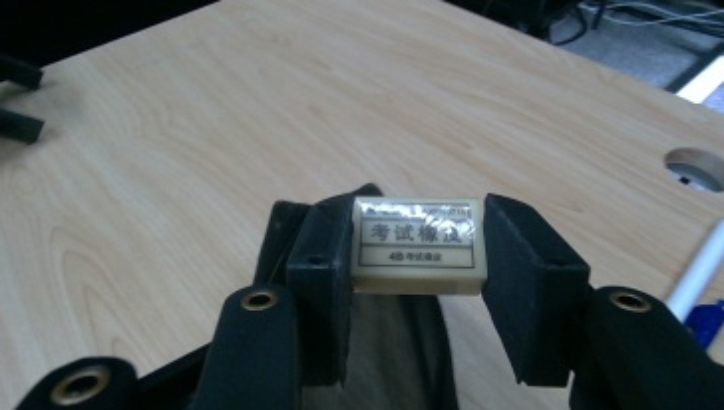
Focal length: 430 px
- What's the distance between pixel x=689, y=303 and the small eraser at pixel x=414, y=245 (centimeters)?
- About 23.8 cm
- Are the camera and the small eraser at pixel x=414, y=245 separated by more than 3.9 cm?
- Yes
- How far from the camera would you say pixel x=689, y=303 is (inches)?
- About 9.6 in
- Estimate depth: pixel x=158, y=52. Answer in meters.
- About 0.489 m
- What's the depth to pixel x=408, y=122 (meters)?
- About 0.382 m
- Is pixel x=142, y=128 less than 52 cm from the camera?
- Yes
